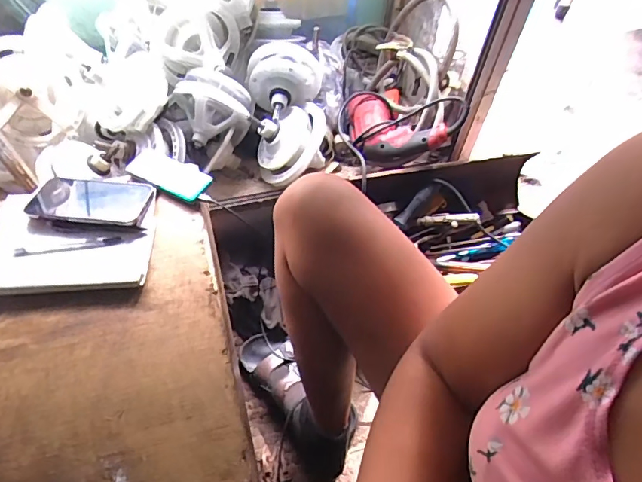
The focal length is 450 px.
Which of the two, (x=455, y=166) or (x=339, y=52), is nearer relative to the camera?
(x=455, y=166)

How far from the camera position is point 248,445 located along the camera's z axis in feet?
1.61

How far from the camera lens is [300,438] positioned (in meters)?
0.79

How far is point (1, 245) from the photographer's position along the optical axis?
604 millimetres

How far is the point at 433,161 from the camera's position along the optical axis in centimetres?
91.2

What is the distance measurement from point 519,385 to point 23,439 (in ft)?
1.65

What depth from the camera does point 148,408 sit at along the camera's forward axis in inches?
19.92

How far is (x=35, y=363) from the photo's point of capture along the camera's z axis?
0.53 m

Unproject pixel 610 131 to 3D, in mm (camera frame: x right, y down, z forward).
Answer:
(875, -331, 1364)

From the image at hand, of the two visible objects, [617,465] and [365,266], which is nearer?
[617,465]

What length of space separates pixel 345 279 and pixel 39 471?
37.9cm

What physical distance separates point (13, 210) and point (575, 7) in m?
1.94

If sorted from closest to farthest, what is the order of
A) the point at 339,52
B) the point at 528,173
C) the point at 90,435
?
the point at 90,435 → the point at 339,52 → the point at 528,173

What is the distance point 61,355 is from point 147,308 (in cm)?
10.8

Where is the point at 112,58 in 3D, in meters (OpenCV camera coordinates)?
(-0.409, -0.358, 0.886)

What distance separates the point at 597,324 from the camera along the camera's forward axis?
0.23m

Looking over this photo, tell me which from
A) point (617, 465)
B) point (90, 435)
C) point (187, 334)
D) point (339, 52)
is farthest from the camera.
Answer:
point (339, 52)

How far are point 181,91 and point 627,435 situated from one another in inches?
31.36

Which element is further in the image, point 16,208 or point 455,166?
point 455,166

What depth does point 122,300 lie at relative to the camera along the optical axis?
57.7cm

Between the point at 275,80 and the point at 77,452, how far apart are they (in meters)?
0.66

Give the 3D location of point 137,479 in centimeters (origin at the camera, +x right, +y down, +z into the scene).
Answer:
(-19.0, 24.7, 46.7)

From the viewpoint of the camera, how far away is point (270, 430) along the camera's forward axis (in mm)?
790
